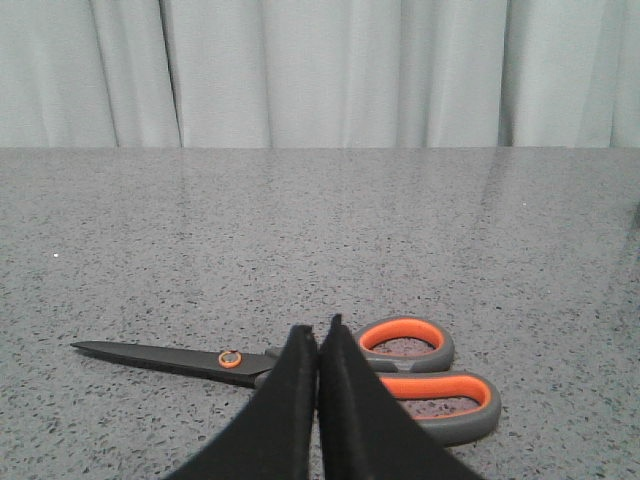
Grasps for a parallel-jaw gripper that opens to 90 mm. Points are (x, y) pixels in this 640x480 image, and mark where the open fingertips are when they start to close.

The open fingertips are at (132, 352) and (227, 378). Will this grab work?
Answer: No

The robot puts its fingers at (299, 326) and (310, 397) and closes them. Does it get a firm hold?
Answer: No

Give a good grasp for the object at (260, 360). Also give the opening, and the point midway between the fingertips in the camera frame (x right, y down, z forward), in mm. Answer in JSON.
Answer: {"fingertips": [[168, 406], [186, 331]], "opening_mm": 52, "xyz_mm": [-68, 69, 237]}

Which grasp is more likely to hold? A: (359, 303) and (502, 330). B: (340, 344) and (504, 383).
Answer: B

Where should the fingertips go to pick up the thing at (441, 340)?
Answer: [[354, 392], [483, 348]]

